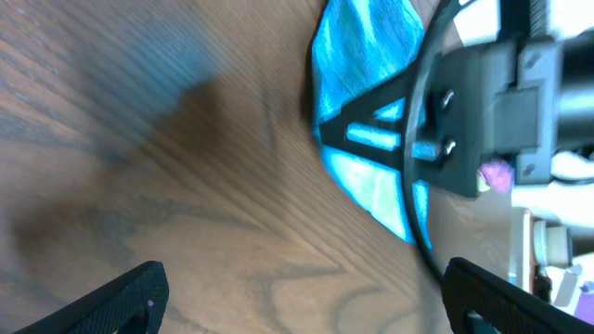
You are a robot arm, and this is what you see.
What's the depth to the spot at pixel (27, 105)?
a: 17.0 inches
b: 9.3 inches
c: 5.1 inches
=> c
The spot at pixel (128, 222) or the spot at pixel (522, 155), which one's closer?
a: the spot at pixel (128, 222)
b: the spot at pixel (522, 155)
=> b
Which one is more in the foreground, the spot at pixel (493, 304) or the spot at pixel (365, 319)?
a: the spot at pixel (493, 304)
b: the spot at pixel (365, 319)
=> a
In terms of distance from the camera, by what margin does the spot at pixel (182, 31) exceed the spot at pixel (65, 131)?
a: 1.7 inches
b: 6.4 inches
c: 4.1 inches
d: 2.6 inches
=> a
Measure how far the spot at pixel (365, 319) and the spot at pixel (65, 131) are from each other.
a: 20.5 inches
b: 34.8 inches
c: 7.1 inches
d: 12.1 inches
=> d
